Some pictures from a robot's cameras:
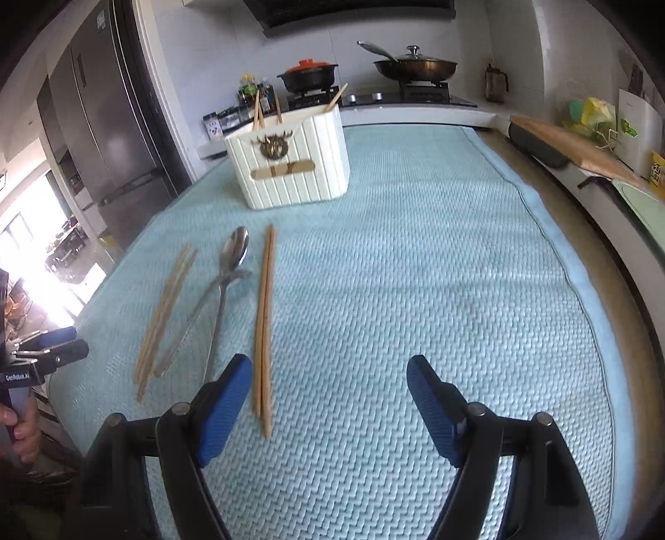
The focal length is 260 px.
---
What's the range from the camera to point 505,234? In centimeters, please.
approx. 23.9 centimeters
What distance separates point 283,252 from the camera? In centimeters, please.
approx. 28.2 centimeters
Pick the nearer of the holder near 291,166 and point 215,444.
point 215,444
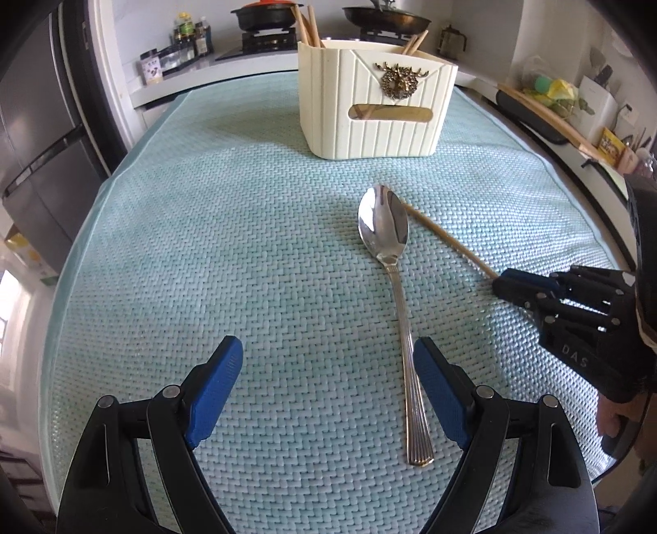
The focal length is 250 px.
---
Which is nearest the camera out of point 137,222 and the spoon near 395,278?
the spoon near 395,278
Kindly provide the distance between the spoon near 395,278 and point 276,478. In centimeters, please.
approx. 15.1 centimeters
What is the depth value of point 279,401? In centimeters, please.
approx. 13.0 centimeters
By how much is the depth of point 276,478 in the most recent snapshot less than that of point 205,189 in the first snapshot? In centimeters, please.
42.4 centimeters
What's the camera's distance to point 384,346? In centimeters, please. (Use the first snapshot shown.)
approx. 18.5 centimeters
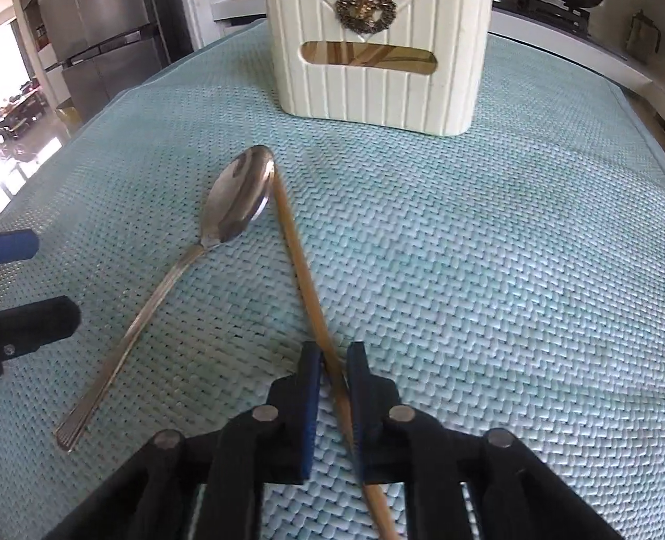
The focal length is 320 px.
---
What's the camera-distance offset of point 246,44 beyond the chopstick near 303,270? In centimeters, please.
approx. 27.1 centimeters
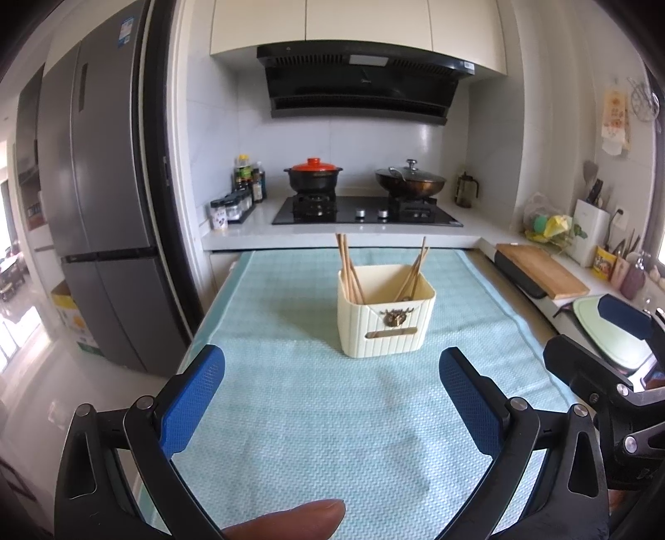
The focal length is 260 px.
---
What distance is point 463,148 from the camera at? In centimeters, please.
approx. 118.5 centimeters
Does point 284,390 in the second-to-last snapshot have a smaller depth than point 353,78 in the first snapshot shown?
yes
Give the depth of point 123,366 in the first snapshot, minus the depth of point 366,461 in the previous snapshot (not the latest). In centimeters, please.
14.5 centimeters
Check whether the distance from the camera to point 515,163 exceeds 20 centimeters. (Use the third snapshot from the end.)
yes
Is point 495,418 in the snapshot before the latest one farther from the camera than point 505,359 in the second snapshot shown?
no
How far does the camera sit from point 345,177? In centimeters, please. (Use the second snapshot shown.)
approx. 24.3 centimeters
